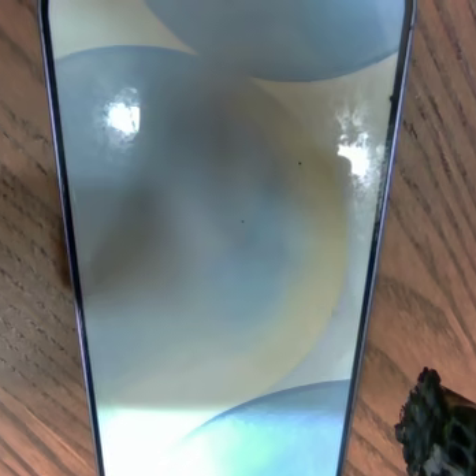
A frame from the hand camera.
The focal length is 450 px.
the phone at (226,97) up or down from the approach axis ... up
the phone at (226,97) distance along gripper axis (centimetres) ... 3.6
